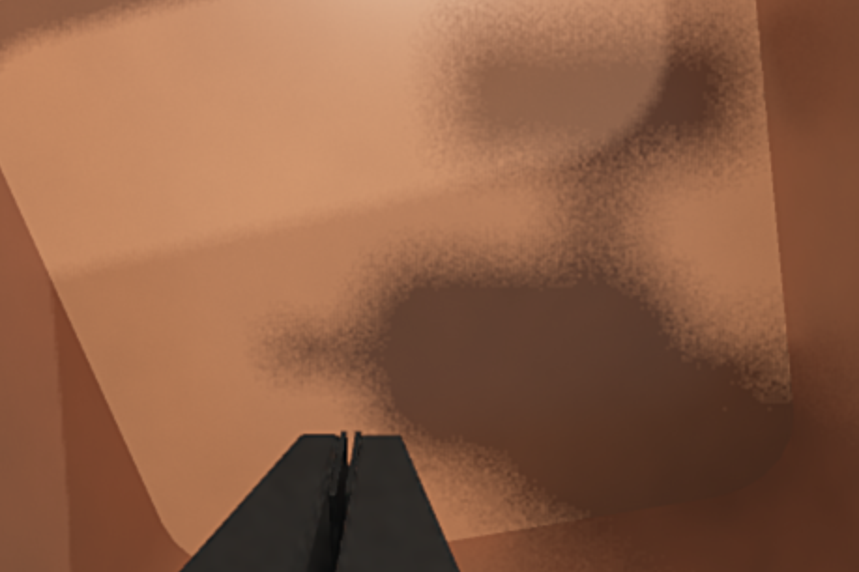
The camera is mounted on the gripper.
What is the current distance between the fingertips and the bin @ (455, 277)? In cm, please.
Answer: 13.9 cm
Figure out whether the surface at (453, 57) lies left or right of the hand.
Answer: right
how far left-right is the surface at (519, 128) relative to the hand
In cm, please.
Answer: right: 3.4 cm
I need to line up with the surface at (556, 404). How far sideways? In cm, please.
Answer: right: 4.9 cm
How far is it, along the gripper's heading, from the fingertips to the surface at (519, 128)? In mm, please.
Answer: 134 mm
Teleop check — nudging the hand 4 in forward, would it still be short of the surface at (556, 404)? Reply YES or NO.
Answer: YES
